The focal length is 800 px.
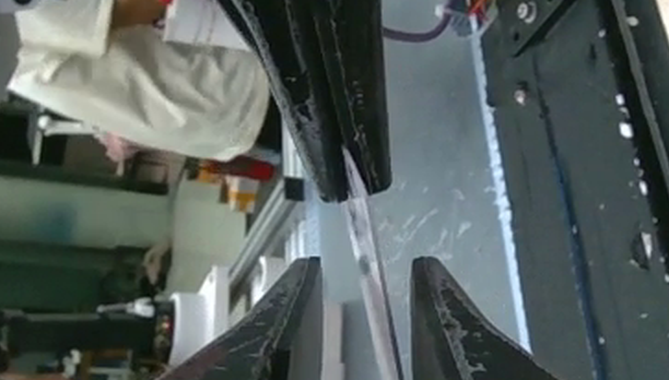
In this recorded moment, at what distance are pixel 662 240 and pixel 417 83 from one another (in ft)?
1.060

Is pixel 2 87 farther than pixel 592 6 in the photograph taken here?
Yes

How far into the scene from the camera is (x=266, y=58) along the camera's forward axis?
4.60 inches

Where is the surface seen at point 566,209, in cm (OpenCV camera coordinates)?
(13.3, 1.1, 44.9)

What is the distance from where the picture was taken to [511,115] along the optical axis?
0.513 metres

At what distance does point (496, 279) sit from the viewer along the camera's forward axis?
50.8 centimetres

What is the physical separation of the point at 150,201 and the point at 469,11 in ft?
16.839

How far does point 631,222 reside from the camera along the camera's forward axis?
0.398 m

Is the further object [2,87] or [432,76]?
[2,87]

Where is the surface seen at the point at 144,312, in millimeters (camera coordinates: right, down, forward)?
(-258, 167, 1117)

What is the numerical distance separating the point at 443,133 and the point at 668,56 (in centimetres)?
23.3

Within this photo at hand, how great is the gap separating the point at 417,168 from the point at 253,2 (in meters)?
0.538

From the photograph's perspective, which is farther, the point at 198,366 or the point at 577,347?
the point at 577,347

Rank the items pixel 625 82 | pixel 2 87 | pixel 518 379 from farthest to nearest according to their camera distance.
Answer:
1. pixel 2 87
2. pixel 625 82
3. pixel 518 379

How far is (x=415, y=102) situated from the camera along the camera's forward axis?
666 mm

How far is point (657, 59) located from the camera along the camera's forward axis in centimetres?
40.2

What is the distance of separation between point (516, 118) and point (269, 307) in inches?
16.32

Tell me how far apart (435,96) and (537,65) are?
0.145 m

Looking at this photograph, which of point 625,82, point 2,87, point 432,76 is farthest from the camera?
point 2,87

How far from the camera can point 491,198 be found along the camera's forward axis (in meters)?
0.527

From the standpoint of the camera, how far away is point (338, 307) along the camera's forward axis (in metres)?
0.757

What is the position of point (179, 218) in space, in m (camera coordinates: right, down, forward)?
(-1.028, 0.188, 5.435)

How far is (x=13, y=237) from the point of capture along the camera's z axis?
5307 mm
